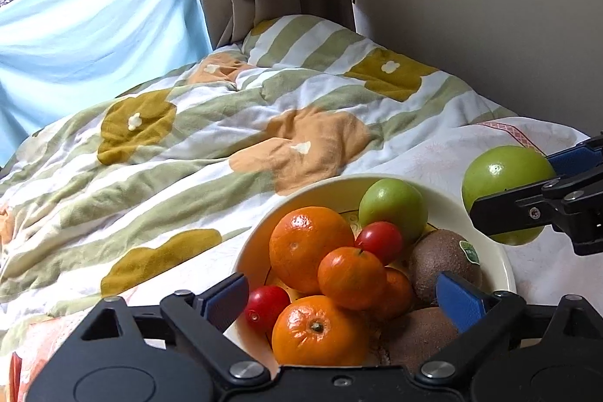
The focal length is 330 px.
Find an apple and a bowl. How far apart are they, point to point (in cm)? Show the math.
Apple: at (392, 200), depth ≈ 22.7 cm
Bowl: at (341, 194), depth ≈ 27.3 cm
Difference in the image plane ≈ 3.6 cm
Depth difference = 27.3 − 22.7 = 4.6 cm
Straight-line distance = √(difference in the image plane² + depth difference²) = √(3.6² + 4.6²) = 5.8 cm
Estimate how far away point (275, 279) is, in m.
0.239
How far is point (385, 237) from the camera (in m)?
0.206
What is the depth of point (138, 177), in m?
0.592
